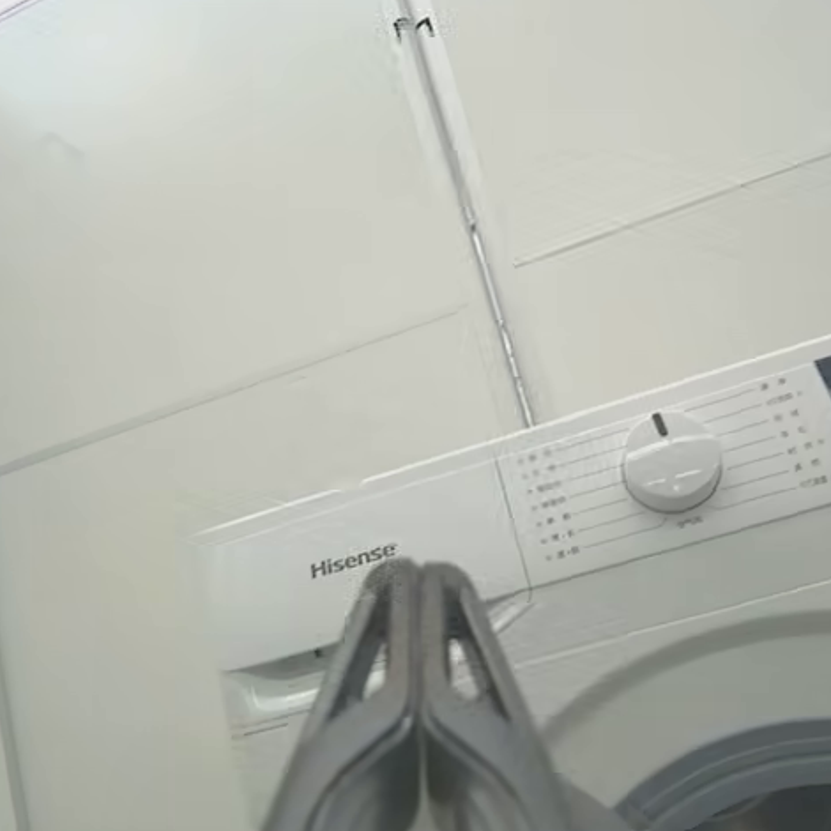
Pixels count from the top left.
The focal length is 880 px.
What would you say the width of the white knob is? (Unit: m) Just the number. 0.044
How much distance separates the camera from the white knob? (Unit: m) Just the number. 0.413
